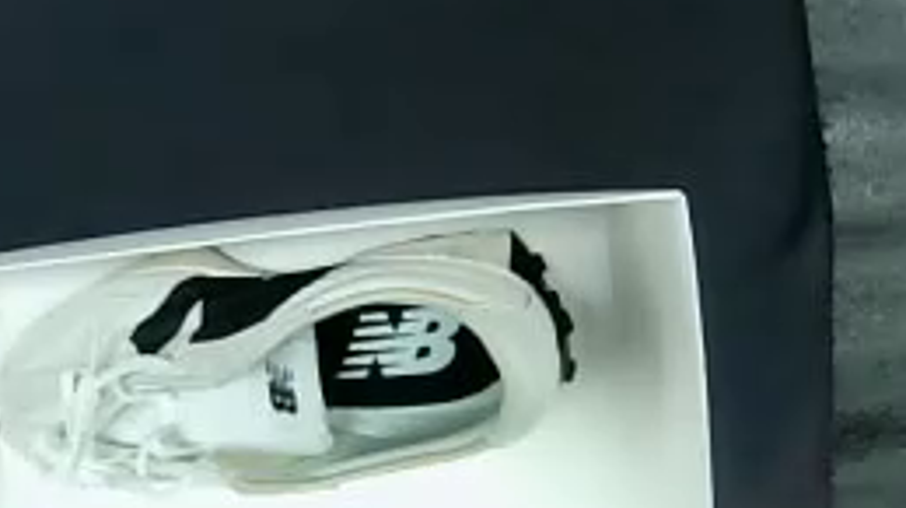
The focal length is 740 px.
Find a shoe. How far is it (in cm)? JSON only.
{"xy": [201, 366], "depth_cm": 29.2}
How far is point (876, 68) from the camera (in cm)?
32.9
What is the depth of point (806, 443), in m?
0.352
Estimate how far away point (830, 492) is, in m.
0.354
